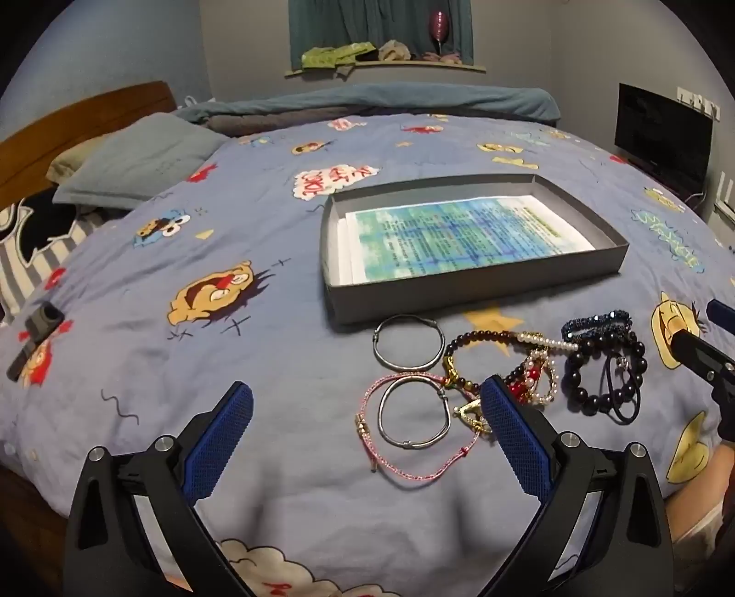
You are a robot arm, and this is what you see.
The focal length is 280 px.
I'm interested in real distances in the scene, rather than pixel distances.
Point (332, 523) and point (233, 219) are 0.396 meters apart.
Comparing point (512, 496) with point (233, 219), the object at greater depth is point (233, 219).
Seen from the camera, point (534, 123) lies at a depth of 0.925 meters.
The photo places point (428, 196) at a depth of 0.338 meters.
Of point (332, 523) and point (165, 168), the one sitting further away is point (165, 168).
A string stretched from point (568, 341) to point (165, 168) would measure 0.917 meters.
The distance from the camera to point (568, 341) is 0.180 meters.
